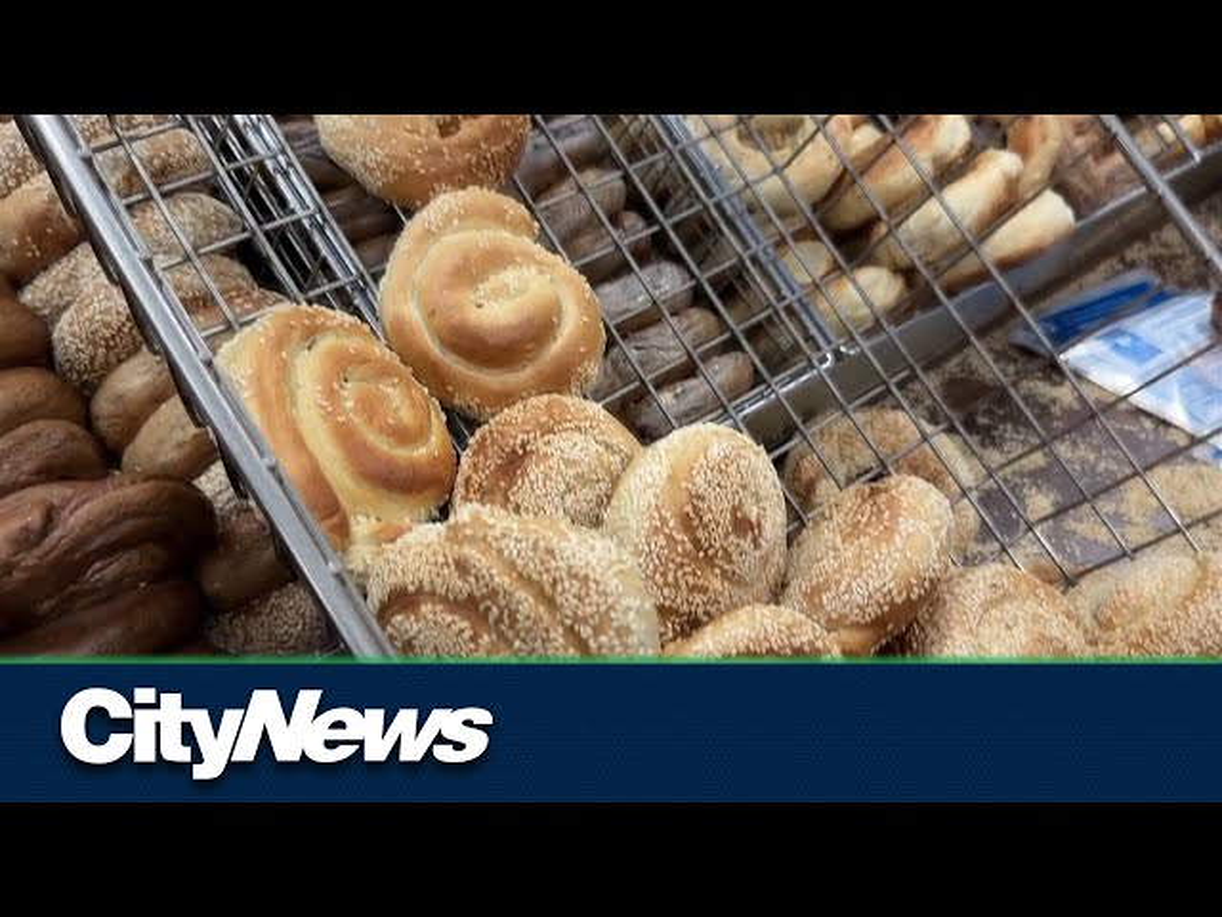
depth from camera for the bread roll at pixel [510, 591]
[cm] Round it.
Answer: roughly 72 centimeters
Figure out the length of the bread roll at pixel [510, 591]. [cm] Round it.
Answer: roughly 11 centimeters
